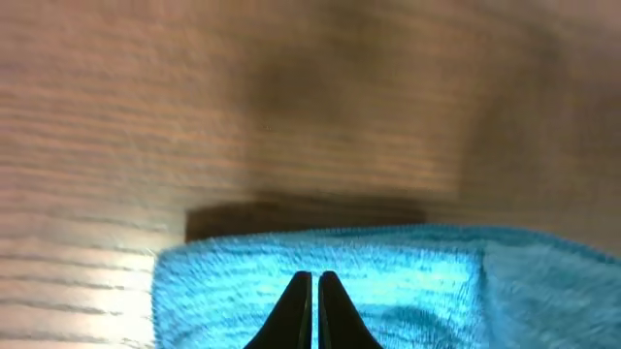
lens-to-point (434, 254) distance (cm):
16.1
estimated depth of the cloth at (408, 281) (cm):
16.5
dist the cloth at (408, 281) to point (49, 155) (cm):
18.5
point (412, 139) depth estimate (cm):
18.2
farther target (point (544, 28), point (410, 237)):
point (544, 28)
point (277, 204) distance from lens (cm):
16.9
